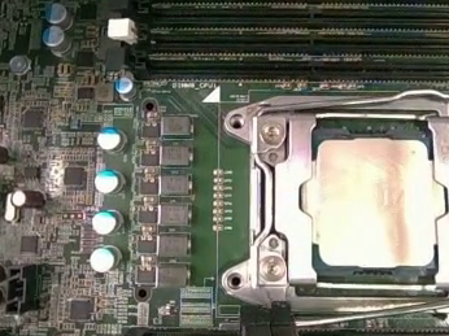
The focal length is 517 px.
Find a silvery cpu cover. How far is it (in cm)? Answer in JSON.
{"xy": [278, 201], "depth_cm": 17.7}
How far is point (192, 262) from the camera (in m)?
0.178
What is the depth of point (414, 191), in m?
0.175
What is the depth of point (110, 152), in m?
0.182
